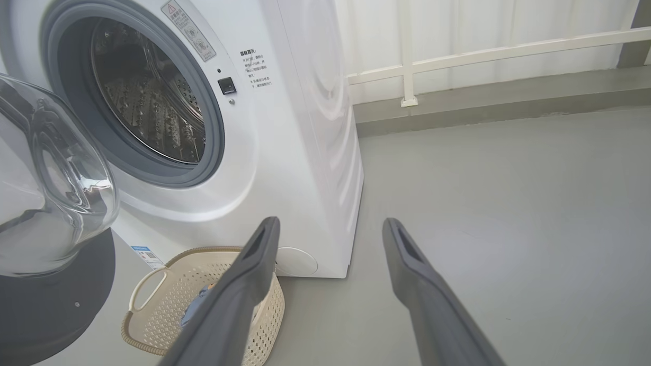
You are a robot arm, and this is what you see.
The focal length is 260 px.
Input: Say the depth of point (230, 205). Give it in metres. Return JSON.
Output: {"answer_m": 0.522}
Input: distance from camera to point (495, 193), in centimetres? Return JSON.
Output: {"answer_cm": 73.3}
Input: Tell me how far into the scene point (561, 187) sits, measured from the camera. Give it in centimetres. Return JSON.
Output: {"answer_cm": 68.9}
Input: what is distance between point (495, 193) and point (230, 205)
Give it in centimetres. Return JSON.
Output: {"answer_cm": 70.3}
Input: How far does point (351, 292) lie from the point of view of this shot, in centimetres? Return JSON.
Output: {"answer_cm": 57.7}
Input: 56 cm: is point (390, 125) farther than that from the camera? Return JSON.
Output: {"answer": true}
